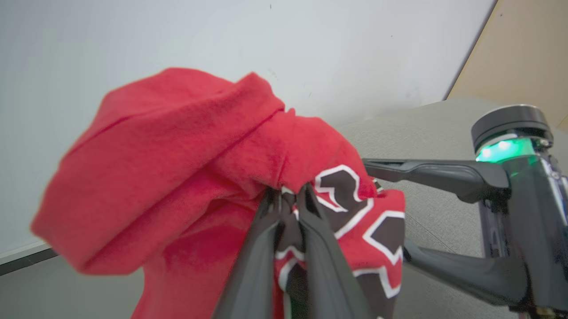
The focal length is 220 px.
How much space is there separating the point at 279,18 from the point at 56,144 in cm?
61.1

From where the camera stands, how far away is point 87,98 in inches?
17.22

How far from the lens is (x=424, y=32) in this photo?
37.17 inches

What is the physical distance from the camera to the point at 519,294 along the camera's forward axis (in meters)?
0.09

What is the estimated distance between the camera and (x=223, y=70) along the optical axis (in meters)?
0.57

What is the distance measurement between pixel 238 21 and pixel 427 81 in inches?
46.43

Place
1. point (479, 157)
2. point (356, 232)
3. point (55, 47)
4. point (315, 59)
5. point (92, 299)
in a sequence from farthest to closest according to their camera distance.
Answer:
point (315, 59)
point (92, 299)
point (55, 47)
point (479, 157)
point (356, 232)

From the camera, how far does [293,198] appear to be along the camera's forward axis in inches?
3.70

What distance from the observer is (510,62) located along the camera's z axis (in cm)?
109.7

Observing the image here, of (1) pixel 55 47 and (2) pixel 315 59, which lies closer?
(1) pixel 55 47

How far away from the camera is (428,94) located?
1329mm

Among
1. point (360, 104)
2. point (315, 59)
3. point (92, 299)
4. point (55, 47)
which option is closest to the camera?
point (55, 47)

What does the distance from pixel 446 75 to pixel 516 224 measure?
1629 millimetres

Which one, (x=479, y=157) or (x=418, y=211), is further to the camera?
(x=418, y=211)

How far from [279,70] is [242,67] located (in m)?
0.12

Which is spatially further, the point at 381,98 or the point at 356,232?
the point at 381,98

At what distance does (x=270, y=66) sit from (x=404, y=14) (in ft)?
2.00

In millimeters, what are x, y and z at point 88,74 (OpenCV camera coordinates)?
(-399, -192, 418)

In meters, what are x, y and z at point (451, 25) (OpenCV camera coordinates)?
(0.830, -0.718, 1.034)

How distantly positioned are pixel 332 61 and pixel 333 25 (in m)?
0.11

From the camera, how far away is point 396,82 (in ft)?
3.45

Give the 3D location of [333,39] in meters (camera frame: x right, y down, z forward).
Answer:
(0.157, -0.429, 0.705)

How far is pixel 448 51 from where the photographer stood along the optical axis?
116.5 cm
